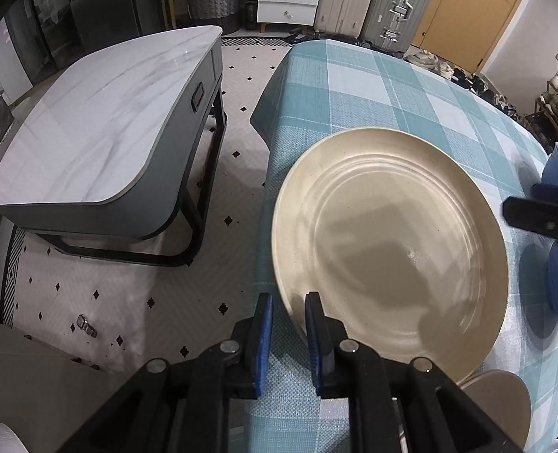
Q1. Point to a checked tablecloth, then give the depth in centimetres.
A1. (368, 90), 24cm

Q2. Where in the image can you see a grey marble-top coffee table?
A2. (105, 133)

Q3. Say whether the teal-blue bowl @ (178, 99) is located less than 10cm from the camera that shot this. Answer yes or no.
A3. I can't see the teal-blue bowl here.

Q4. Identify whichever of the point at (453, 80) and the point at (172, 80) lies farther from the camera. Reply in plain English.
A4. The point at (453, 80) is further.

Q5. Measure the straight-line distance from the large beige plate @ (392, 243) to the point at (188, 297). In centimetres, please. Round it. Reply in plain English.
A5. Somewhere around 51cm.

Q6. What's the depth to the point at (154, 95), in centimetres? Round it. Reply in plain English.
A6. That's 34cm.

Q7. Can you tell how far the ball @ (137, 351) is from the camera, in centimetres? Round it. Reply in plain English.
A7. I can't find the ball in this picture.

